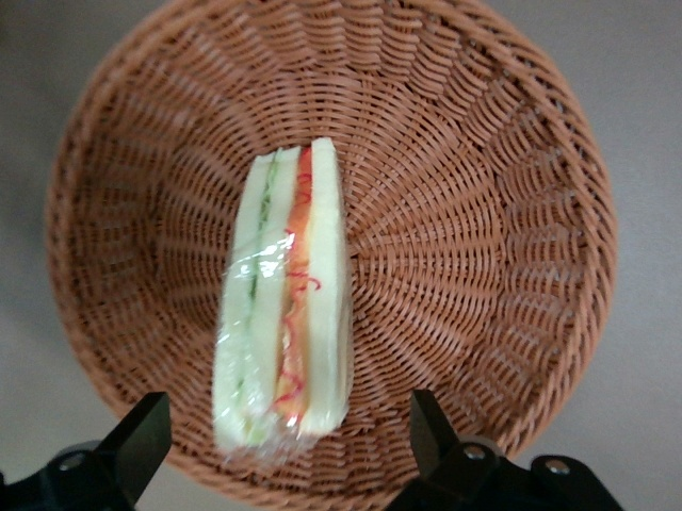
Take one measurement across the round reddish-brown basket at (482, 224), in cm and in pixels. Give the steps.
Actual span: about 29.0 cm
Edge pixels: (49, 254), (615, 254)
Span in pixels = 615 - 49 = 566 px
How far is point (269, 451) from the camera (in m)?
0.154
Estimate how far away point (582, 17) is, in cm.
22.8
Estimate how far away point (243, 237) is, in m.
0.195
